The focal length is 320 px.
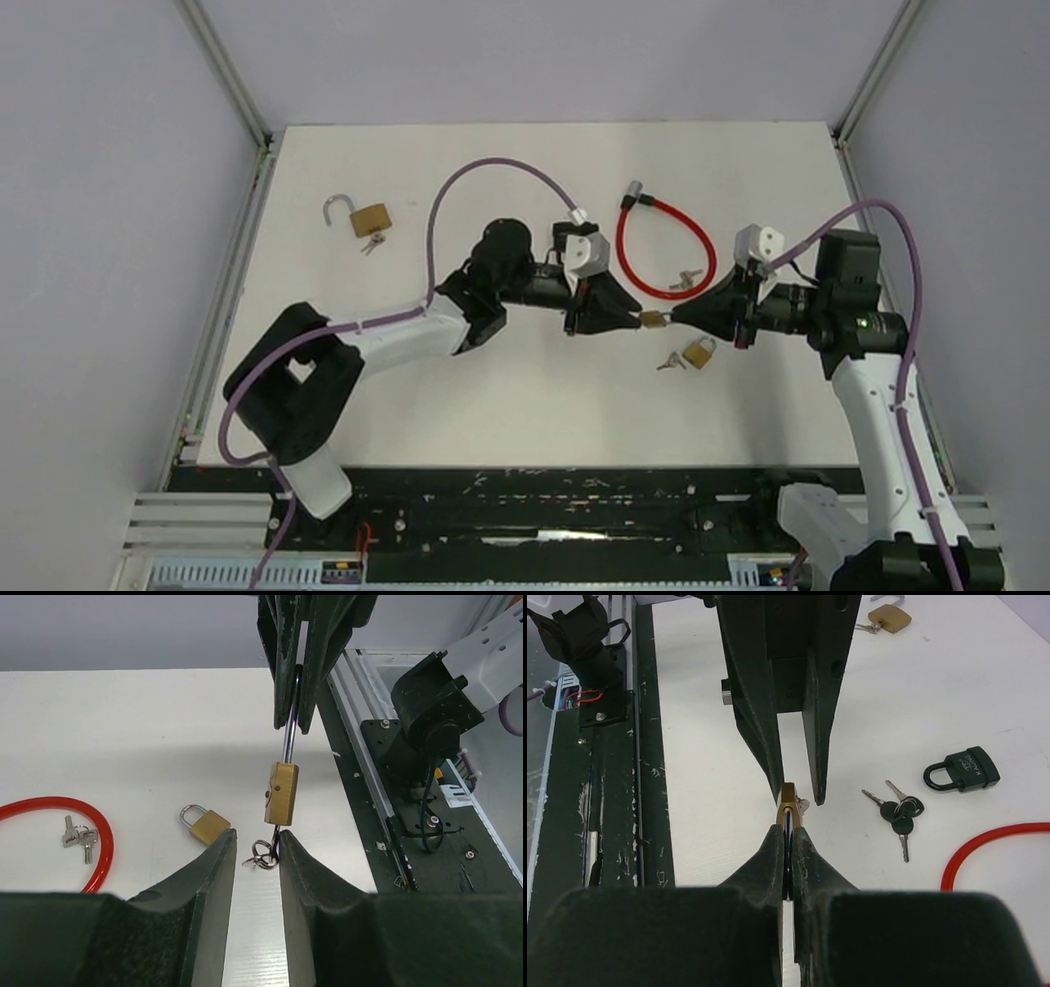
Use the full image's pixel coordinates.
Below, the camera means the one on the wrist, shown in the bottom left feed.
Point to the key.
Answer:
(275,838)

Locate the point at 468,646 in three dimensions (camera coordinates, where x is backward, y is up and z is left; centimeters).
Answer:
(-30.4, 14.5, -19.9)

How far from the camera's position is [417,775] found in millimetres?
394

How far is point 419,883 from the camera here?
343 mm

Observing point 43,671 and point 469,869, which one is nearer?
point 469,869

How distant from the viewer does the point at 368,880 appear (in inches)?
13.54

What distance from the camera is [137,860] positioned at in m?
0.341

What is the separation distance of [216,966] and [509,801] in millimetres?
484

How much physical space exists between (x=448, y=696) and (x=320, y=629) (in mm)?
235

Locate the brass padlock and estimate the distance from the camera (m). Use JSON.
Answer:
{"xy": [281, 793], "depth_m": 0.131}

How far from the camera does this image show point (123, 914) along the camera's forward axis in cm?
3.7

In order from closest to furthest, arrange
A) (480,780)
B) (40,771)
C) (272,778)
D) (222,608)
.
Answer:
(272,778) → (40,771) → (480,780) → (222,608)

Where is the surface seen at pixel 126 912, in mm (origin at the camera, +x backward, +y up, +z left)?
(-38, -14, 16)

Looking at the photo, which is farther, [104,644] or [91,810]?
[104,644]

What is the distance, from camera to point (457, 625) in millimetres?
606

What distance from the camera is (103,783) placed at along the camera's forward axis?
1.303 feet

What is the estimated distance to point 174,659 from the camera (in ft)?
1.950

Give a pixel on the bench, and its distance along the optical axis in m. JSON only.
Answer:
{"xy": [122, 742], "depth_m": 0.440}

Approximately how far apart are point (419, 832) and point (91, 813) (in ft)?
1.246

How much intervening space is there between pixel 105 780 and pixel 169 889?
0.370 m
